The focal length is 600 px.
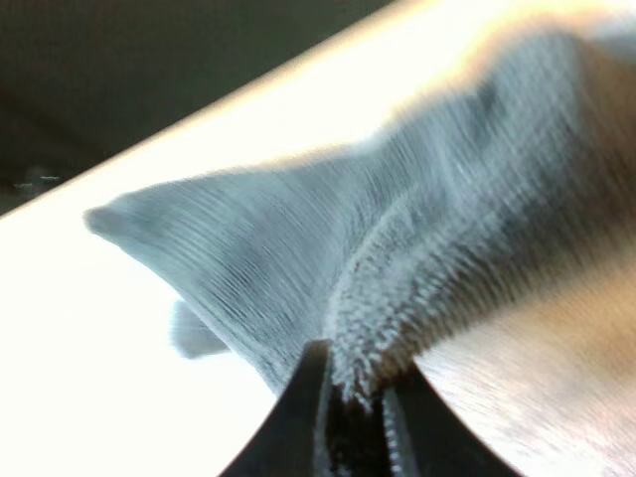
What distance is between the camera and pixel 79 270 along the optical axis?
30.6cm

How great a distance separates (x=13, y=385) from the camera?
0.307 meters

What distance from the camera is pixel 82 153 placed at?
1.100 feet

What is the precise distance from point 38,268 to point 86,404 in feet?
0.270

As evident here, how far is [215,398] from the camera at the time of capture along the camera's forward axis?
0.255 metres

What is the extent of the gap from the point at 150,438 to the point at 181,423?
0.67 inches

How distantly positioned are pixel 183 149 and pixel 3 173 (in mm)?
127

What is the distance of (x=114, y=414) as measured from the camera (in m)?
0.274

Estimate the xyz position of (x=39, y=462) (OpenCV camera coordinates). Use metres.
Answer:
(-0.135, 0.102, 0.288)

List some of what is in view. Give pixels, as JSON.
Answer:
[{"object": "crumpled towel", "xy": [299, 257]}]

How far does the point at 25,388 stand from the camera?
30.2cm

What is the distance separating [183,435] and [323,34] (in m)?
0.186

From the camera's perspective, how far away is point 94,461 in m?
0.273

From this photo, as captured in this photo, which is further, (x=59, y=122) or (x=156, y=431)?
(x=59, y=122)

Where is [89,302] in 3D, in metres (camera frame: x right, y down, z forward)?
(-0.115, 0.027, 0.297)

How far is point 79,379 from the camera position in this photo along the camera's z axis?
0.288 metres
